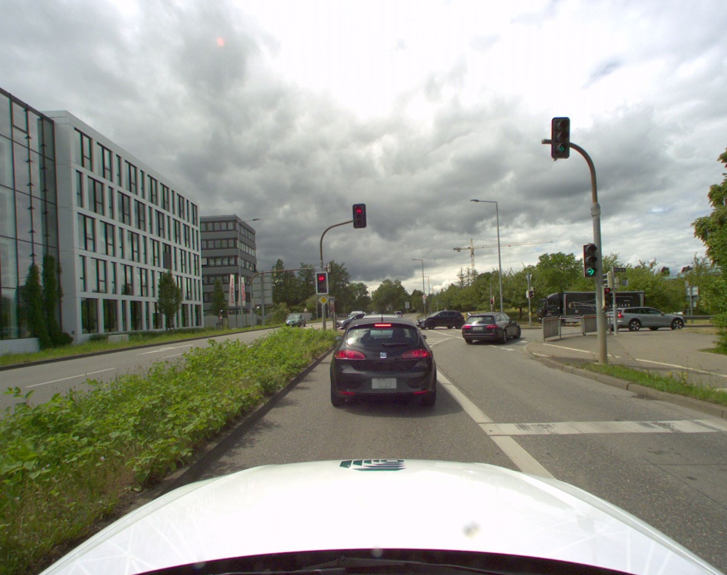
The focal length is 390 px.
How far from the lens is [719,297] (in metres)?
12.6

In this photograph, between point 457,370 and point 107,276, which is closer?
point 457,370

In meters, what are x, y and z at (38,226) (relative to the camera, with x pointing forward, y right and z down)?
(32.08, -26.13, -4.77)

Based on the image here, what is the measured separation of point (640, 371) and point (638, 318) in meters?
18.3

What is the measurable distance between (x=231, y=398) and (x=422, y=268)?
209 feet

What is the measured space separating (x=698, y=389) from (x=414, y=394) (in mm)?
4636

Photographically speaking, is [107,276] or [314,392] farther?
[107,276]

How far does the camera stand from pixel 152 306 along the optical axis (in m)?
43.0

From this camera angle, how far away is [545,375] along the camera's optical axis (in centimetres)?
913

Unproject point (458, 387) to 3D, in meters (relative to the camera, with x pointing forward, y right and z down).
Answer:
(7.76, 1.90, 1.99)

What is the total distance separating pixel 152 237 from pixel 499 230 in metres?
36.9

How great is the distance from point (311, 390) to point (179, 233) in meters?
50.0

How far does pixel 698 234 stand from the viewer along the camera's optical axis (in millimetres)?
21390

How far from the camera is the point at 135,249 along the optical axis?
137 ft

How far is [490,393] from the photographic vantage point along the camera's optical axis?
7.16 meters

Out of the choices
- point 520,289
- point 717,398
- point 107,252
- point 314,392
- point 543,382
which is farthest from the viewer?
point 520,289

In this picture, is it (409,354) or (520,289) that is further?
(520,289)

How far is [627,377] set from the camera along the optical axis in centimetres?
747

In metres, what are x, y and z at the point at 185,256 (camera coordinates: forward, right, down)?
(52.51, -23.66, -4.00)

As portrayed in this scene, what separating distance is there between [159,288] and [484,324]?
31080 millimetres

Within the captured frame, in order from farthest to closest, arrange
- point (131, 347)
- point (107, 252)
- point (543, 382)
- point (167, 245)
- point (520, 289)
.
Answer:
point (167, 245) → point (520, 289) → point (107, 252) → point (131, 347) → point (543, 382)

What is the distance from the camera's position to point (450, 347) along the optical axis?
16.9 m

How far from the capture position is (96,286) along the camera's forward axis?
114ft
